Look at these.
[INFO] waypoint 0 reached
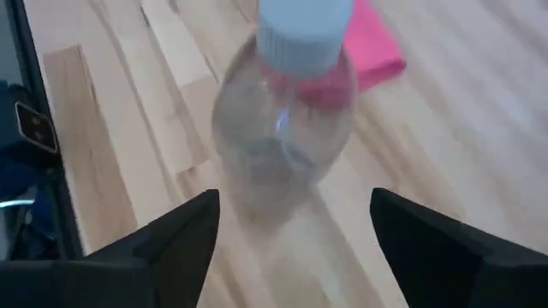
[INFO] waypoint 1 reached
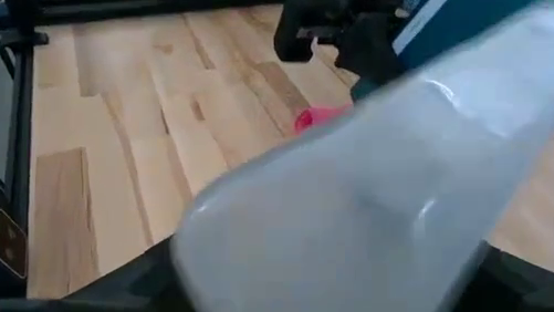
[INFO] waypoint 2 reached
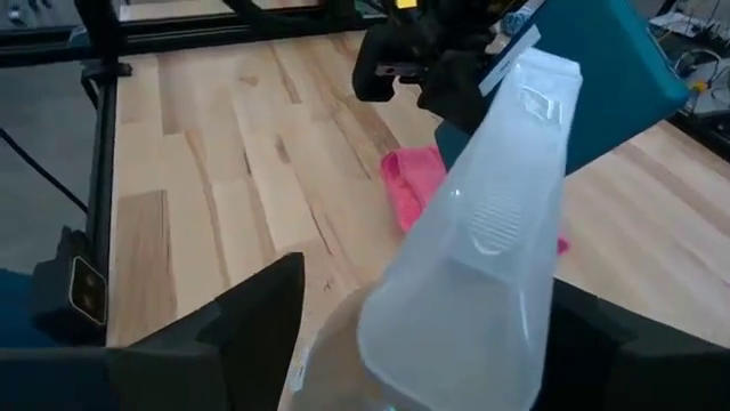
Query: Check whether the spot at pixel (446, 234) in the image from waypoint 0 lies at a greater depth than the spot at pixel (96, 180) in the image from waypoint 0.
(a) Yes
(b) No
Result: (b) No
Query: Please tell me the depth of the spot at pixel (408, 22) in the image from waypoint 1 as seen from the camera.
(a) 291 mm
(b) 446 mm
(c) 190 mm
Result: (a) 291 mm
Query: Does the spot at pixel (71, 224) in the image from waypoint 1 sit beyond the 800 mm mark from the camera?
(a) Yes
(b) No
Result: (b) No
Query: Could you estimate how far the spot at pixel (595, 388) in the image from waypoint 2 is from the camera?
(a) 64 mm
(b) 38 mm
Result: (a) 64 mm
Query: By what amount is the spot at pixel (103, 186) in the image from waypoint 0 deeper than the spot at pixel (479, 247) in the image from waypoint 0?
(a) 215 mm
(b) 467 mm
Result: (a) 215 mm
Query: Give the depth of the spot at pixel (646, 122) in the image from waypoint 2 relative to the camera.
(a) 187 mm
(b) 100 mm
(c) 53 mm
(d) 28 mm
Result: (a) 187 mm
